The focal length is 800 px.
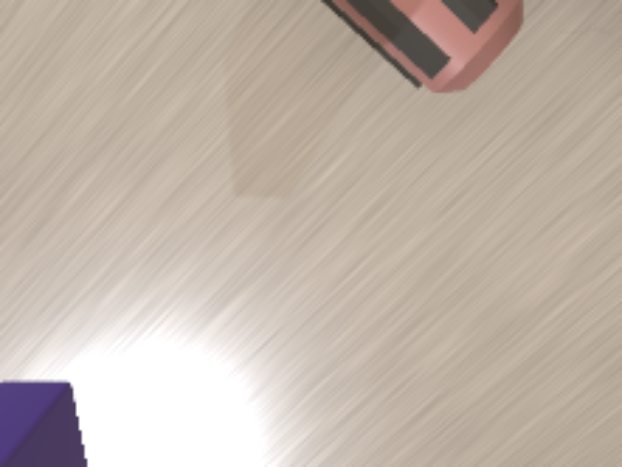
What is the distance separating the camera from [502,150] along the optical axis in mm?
135

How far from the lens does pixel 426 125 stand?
136mm

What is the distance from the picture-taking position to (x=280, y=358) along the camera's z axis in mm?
155

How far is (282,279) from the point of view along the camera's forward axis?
5.88 inches

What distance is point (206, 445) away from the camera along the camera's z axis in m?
0.16

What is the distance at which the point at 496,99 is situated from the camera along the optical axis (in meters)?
0.13

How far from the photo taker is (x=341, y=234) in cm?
14.5

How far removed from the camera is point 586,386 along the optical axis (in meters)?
0.15

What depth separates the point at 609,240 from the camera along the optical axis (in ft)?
0.45
